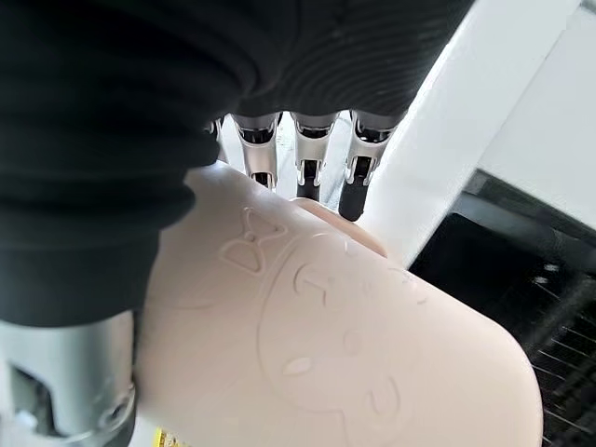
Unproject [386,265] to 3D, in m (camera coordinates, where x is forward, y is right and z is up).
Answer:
(0.102, 0.036, -0.009)

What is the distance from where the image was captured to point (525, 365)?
9.4 centimetres

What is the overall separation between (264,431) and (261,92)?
3.39 inches

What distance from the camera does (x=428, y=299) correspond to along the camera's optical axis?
0.099 metres

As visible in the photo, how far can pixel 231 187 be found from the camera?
0.094 metres

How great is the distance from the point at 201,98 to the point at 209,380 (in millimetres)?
69

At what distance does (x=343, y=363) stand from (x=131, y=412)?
2.36 inches

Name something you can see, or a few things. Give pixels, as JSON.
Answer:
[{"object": "cup", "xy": [336, 363]}]

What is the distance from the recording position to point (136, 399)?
82mm

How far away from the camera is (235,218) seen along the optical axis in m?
0.092

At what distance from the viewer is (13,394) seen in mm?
61

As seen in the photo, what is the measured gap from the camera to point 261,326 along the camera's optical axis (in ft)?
0.275

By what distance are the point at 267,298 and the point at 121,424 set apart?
0.049 meters

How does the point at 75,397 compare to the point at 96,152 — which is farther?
the point at 75,397

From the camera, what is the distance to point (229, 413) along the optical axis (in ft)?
0.259

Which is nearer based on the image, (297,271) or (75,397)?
(75,397)

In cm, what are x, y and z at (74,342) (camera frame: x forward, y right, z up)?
(6.2, -4.4, -2.1)

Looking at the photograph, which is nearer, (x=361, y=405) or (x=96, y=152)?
(x=96, y=152)
